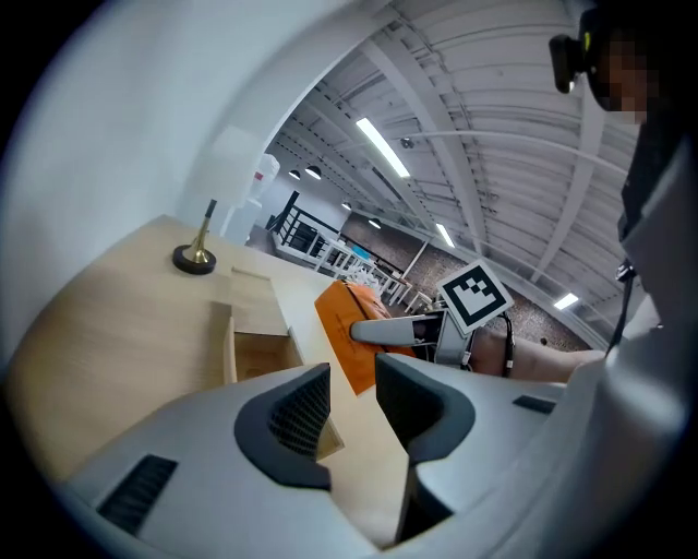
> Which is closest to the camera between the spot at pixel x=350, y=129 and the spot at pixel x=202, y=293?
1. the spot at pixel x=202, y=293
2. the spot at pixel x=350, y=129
1
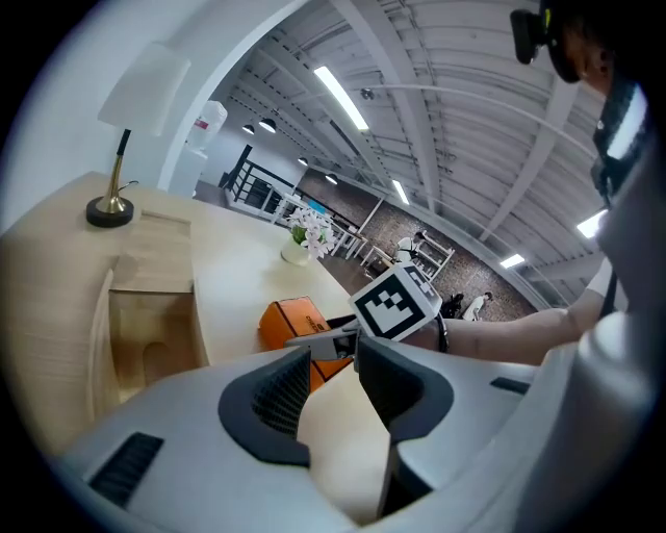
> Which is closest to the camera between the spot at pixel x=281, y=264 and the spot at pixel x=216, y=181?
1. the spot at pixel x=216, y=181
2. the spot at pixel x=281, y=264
2
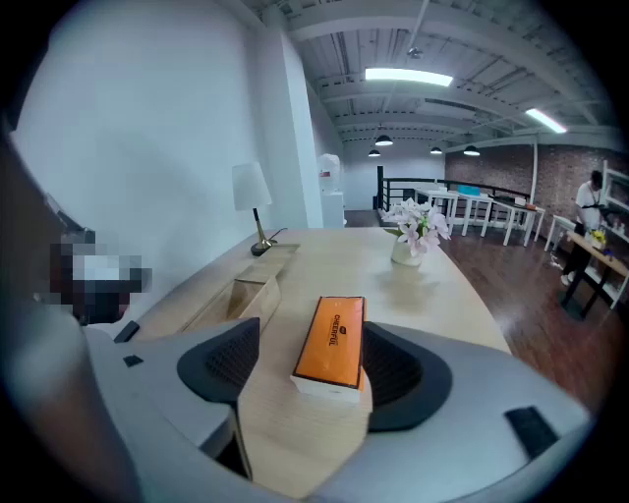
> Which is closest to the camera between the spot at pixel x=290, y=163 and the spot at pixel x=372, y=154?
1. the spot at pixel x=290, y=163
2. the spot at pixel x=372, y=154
1
